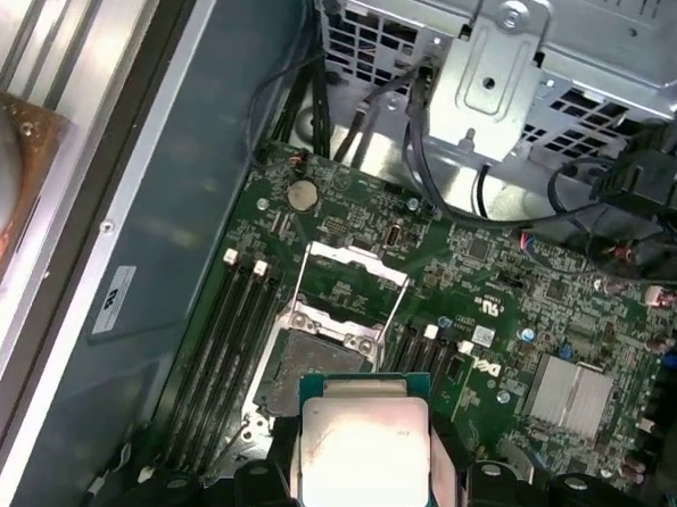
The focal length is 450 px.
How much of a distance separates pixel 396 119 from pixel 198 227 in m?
0.159

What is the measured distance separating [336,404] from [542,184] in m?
0.244

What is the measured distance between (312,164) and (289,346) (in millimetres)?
122

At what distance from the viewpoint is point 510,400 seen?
29.5 centimetres

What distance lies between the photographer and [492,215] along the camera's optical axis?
31.6 cm

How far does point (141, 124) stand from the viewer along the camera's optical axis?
6.10 inches

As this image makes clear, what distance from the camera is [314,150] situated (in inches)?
12.53

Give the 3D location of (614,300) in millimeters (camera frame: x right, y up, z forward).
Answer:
(185, -32, 299)

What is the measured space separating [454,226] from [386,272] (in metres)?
0.076

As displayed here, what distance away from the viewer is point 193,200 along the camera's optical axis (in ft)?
0.781

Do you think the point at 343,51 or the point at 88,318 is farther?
the point at 343,51

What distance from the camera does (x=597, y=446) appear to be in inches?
11.51

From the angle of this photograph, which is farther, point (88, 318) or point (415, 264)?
point (415, 264)

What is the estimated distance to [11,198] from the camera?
1.020 ft

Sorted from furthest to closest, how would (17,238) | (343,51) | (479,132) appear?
1. (17,238)
2. (343,51)
3. (479,132)

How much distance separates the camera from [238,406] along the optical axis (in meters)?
0.295

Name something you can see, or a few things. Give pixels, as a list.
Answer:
- cpu cover (353, 262)

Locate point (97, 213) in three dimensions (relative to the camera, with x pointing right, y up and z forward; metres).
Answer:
(-0.082, 0.014, 0.153)
